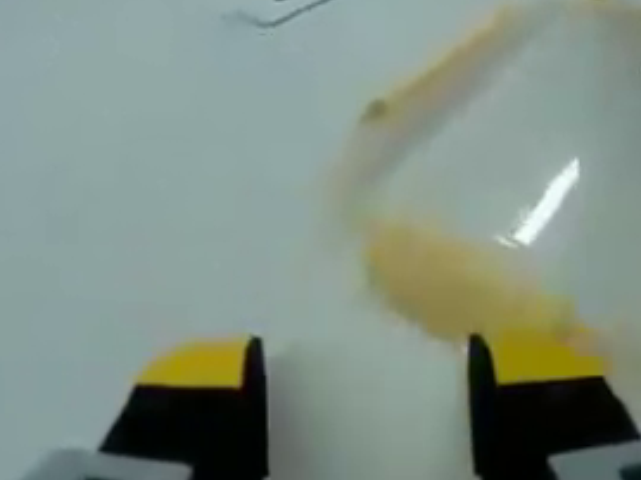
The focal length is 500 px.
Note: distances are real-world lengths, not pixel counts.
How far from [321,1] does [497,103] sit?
0.158 m

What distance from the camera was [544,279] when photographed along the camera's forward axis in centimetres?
14.4

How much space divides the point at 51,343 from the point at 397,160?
5.69 inches

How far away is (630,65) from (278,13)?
8.41 inches

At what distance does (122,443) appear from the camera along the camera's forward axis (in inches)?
2.97

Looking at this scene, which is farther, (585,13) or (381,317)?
(585,13)

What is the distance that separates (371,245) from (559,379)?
8.8cm

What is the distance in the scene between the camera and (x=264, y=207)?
0.183m

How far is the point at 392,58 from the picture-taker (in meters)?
0.238

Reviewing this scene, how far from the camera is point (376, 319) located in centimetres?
14.6

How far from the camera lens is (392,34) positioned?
0.256 m

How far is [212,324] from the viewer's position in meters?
0.153

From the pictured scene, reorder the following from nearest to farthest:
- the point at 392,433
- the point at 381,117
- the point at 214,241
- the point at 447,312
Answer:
the point at 392,433 → the point at 447,312 → the point at 214,241 → the point at 381,117

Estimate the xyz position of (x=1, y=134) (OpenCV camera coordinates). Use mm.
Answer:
(-189, -49, 247)

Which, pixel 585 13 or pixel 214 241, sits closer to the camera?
pixel 214 241

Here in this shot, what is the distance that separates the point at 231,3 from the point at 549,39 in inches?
8.51

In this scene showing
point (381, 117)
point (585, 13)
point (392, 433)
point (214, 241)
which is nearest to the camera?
point (392, 433)

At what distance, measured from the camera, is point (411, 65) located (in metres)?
0.232

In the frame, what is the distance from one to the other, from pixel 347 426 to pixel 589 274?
0.085m

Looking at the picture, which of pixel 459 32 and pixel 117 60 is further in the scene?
pixel 117 60

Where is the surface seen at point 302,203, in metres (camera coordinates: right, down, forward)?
(-0.006, -0.013, 0.182)

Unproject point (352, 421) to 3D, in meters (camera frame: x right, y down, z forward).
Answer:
(0.008, 0.049, 0.127)

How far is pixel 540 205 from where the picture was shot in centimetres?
16.2
